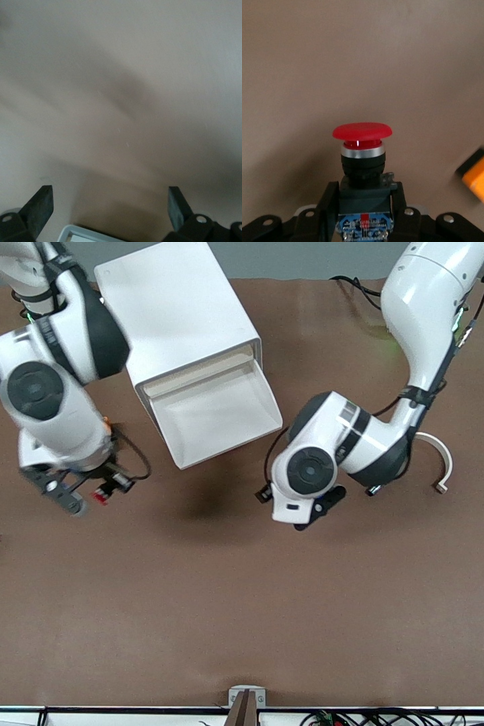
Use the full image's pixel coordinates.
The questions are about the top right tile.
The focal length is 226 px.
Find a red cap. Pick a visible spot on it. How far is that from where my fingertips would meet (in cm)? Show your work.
Where the fingertips would meet: at (364, 193), depth ~ 16.4 cm
Red cap: at (362, 132), depth ~ 13.7 cm
Ahead = object depth - fingertip depth = 13.7 - 16.4 = -2.7 cm
Right of the fingertips ~ 0.0 cm
Down from the fingertips ~ -4.7 cm
Straight-line distance = sqrt(ahead**2 + right**2 + down**2) = sqrt((-2.7)**2 + 0.0**2 + (-4.7)**2) = 5.4 cm
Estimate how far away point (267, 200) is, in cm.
41.5
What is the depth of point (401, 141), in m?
0.419
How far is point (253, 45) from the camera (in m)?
0.376
